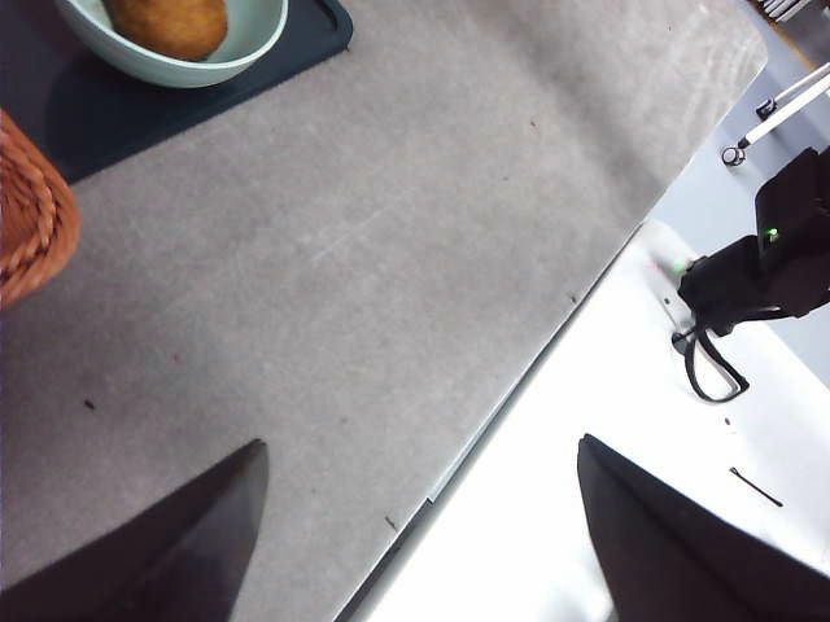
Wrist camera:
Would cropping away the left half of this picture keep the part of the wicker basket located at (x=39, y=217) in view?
no
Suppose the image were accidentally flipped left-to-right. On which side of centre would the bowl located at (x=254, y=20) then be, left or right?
right
